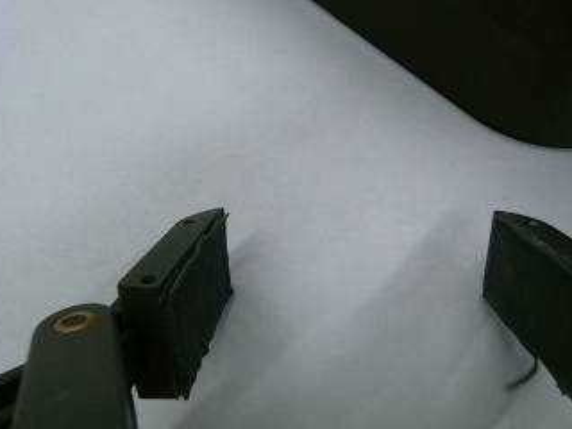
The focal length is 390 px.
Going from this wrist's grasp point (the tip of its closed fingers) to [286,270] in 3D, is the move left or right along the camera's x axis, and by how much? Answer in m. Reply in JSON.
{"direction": "left", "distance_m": 0.020}

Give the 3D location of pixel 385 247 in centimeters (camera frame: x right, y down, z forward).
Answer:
(3.0, 1.0, 11.4)

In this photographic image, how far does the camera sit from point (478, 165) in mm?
124

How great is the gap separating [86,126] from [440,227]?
123 mm

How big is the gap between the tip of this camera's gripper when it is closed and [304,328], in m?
0.029

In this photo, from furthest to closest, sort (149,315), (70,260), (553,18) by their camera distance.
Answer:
(70,260)
(553,18)
(149,315)

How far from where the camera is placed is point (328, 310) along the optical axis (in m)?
0.107

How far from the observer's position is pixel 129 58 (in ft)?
0.503

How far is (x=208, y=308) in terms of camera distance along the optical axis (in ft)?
0.269

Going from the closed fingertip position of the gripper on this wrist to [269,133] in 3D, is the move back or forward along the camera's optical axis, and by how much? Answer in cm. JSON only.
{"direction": "forward", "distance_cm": 2.3}

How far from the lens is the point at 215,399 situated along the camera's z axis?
10.0 centimetres

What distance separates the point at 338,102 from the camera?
0.455ft

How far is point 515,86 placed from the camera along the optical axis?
0.111 m

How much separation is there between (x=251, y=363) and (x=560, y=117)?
0.381ft

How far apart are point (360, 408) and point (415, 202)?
0.062 m

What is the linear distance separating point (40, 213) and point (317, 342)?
0.305 feet

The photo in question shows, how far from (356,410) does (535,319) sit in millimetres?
49

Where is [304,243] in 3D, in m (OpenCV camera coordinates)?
(0.006, 0.009, 0.116)

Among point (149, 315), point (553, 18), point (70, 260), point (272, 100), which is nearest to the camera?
point (149, 315)

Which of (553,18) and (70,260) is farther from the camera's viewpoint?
(70,260)

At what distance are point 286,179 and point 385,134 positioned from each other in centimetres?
3.8

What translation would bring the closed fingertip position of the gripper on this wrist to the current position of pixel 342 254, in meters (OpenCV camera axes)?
(-0.004, 0.004, 0.002)

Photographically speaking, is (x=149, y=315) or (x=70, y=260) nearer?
(x=149, y=315)

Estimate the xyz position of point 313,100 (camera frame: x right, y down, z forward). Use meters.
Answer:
(0.010, -0.041, 0.140)

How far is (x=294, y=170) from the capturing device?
12.8 centimetres

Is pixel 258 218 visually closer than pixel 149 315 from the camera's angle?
No

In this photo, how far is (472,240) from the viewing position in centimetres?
11.3
